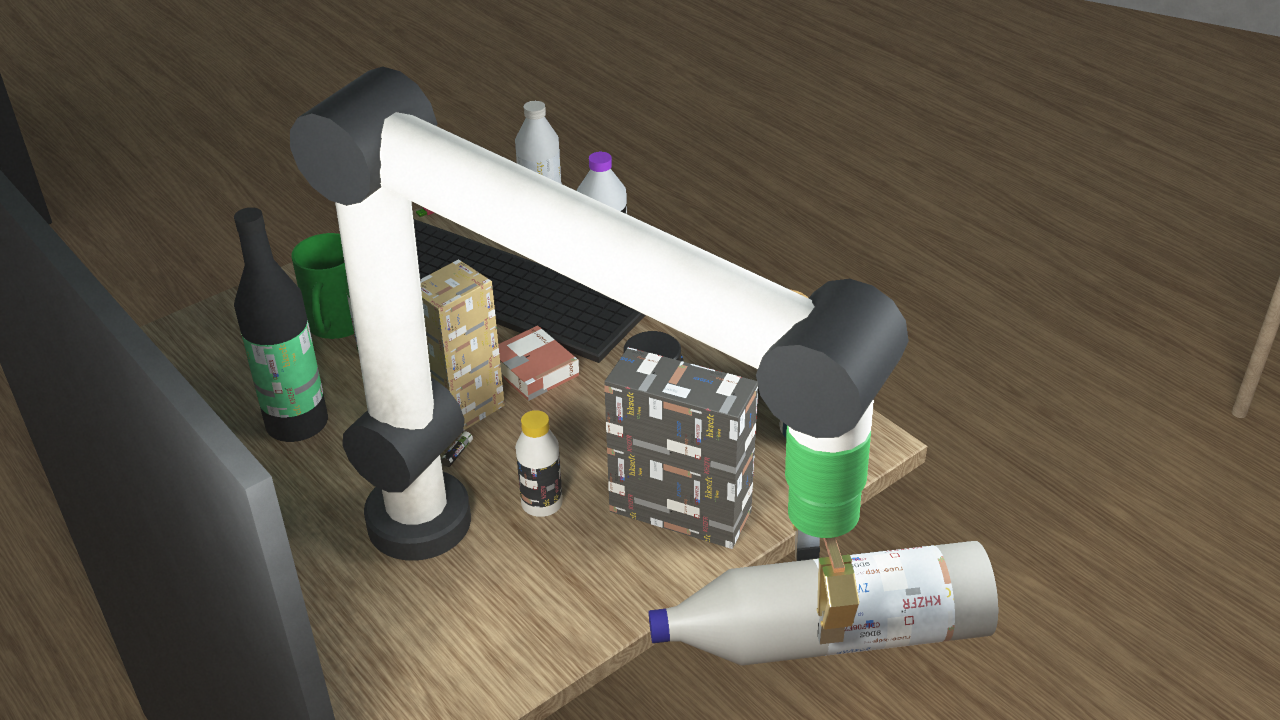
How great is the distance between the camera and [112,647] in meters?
2.296

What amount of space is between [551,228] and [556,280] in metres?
0.743

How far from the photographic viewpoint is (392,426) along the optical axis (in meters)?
1.388

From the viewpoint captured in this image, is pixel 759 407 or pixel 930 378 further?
pixel 930 378

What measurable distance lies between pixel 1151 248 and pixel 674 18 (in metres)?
1.629

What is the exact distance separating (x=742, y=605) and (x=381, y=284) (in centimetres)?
44.4

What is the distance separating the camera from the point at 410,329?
51.90 inches

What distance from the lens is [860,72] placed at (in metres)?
3.816

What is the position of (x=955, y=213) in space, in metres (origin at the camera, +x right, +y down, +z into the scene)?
(0.757, -0.352, 3.266)

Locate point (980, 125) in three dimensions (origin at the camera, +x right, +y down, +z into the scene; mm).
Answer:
(896, -617, 3583)

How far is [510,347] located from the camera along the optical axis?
1.727 meters

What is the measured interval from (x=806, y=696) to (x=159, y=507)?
1259 mm

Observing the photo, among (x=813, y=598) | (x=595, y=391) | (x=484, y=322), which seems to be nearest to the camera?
(x=813, y=598)

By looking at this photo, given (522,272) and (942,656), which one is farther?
(942,656)

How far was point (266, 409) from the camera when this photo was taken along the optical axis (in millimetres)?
1613

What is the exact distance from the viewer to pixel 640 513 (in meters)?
1.520

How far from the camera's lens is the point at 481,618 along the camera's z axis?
1425 mm
